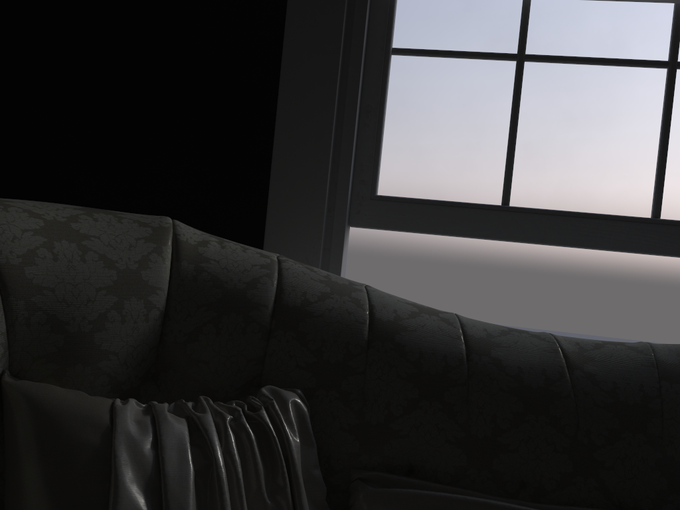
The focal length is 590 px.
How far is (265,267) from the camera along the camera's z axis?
4.19 feet

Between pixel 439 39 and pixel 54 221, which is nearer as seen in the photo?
pixel 54 221

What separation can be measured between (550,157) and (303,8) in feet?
2.82

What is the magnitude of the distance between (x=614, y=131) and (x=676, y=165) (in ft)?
0.65

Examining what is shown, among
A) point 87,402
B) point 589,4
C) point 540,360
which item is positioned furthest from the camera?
point 589,4

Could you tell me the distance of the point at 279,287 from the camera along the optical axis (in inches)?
49.1

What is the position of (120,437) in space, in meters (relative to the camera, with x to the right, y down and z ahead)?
(-0.33, 0.25, 0.88)

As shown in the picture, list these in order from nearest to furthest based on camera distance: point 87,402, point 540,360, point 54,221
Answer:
point 87,402, point 54,221, point 540,360

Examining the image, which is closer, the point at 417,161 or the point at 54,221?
the point at 54,221

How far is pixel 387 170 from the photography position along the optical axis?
1.83m

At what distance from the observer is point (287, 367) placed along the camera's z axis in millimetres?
1171

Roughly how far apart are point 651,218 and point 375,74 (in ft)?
3.01

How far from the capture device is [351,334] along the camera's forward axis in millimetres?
1207

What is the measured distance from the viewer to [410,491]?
1.04 metres

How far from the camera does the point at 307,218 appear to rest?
176 cm

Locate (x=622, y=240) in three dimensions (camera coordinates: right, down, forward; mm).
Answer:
(819, -77, 1706)

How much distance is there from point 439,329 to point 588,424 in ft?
1.11

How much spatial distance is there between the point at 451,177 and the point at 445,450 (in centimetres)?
93

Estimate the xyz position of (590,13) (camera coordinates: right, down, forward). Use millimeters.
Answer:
(742, -749, 1743)

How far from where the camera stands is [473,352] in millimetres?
1220

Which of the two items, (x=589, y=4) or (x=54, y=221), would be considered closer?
(x=54, y=221)

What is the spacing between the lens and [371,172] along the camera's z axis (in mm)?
1811

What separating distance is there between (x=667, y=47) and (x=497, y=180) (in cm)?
61
